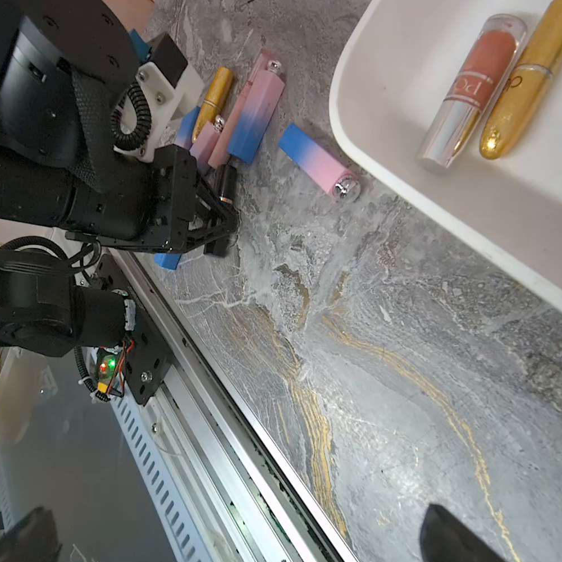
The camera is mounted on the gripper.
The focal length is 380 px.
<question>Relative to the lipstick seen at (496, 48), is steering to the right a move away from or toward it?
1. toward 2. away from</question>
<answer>1. toward</answer>
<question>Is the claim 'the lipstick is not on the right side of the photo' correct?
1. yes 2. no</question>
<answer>2. no</answer>
